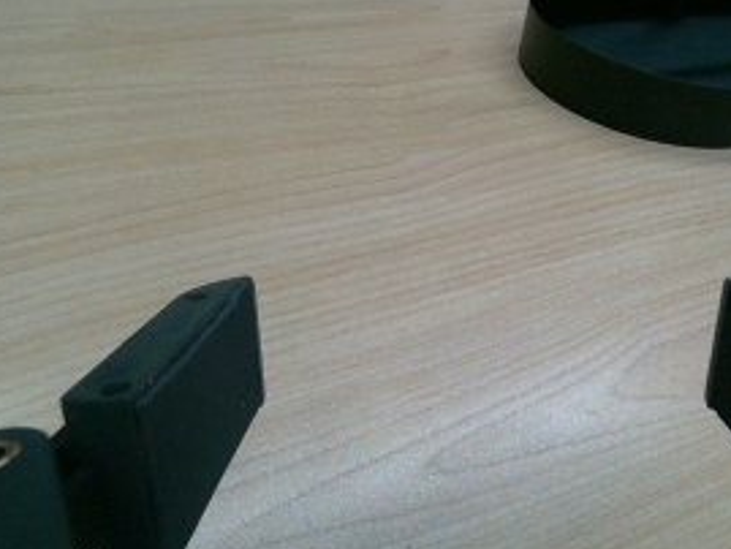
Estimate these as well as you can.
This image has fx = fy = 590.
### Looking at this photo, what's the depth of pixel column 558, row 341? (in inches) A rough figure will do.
7

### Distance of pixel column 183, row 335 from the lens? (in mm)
79

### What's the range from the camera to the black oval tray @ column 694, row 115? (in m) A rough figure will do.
0.25

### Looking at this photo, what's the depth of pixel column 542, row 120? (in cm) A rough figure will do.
27

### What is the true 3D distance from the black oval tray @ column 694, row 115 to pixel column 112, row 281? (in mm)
246

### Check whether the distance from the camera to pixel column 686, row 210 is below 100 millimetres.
no

